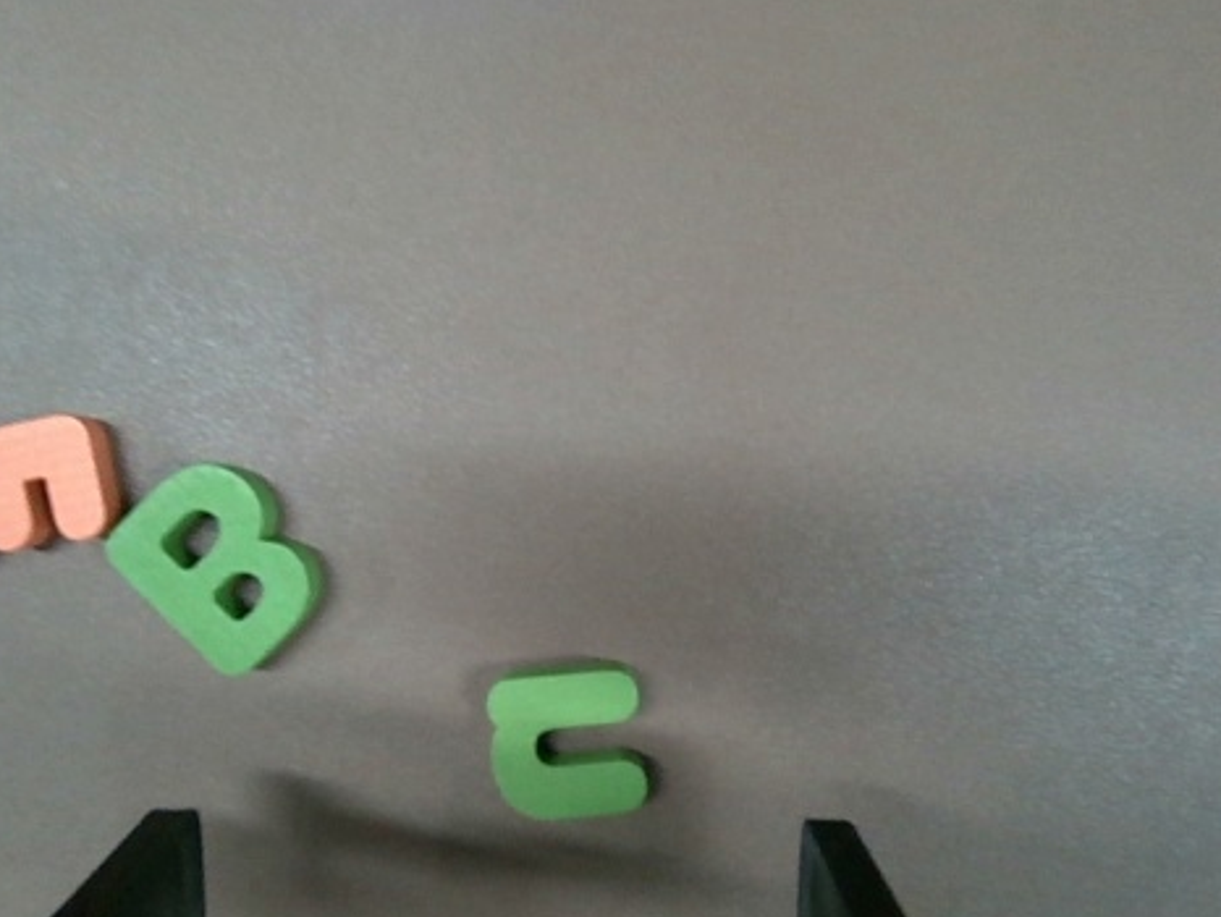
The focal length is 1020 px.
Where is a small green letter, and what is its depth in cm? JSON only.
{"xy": [187, 588], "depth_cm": 16.3}
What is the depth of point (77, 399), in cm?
16.9
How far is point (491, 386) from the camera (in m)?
0.170
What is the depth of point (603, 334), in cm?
17.0
